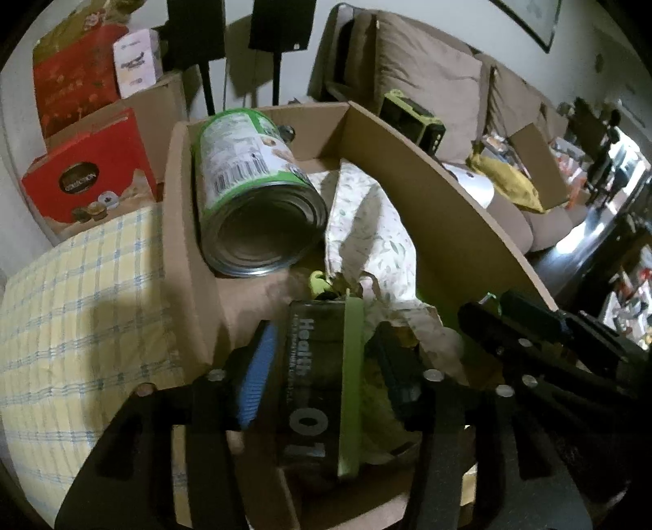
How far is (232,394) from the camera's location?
0.067m

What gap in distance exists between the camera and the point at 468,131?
29.83 inches

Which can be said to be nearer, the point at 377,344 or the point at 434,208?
the point at 377,344

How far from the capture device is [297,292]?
0.216 meters

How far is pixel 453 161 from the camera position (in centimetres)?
79.2

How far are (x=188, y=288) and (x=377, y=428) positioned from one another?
0.124m

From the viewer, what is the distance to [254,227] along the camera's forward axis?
0.175 m

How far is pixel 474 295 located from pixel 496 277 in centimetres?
3.2

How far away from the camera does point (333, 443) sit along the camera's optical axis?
100 millimetres

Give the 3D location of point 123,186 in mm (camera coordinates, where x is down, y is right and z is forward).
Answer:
(-169, -444, 409)

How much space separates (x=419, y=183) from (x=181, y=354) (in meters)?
0.242

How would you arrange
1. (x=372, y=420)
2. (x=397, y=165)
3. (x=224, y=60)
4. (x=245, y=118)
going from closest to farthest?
(x=372, y=420), (x=245, y=118), (x=397, y=165), (x=224, y=60)

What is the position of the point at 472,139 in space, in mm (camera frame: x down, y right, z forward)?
(-487, 589, 783)

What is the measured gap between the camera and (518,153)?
723 mm

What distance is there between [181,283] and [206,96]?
72.8 centimetres

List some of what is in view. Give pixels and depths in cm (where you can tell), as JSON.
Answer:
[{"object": "floral cloth pouch", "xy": [366, 228], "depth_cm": 20.5}, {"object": "yellow checked cloth", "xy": [73, 318]}, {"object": "cardboard box", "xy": [440, 195], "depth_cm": 21.1}, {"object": "green-labelled tin can", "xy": [253, 195], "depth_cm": 15.0}]

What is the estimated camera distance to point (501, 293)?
0.571ft

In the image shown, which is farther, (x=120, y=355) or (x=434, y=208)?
(x=434, y=208)
